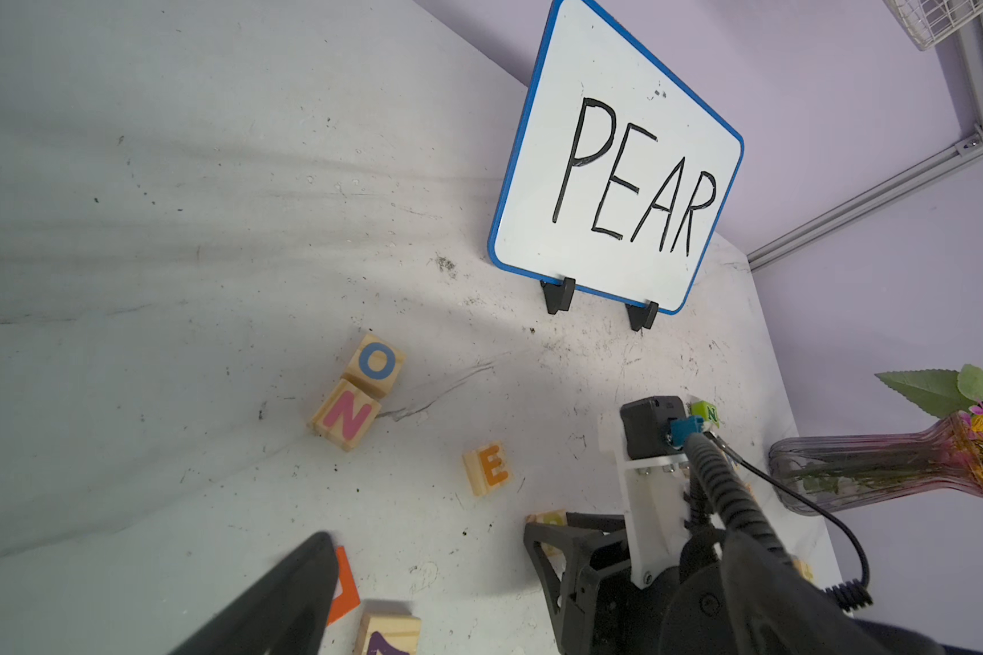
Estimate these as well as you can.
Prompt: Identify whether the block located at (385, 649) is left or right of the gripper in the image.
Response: left

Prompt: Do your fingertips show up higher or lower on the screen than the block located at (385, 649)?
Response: higher

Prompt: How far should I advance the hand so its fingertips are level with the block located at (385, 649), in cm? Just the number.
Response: 5.0

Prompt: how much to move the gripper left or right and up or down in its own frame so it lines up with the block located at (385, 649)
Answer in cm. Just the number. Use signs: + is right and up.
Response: -7.9, -14.3

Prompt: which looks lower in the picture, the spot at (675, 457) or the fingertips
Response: the fingertips

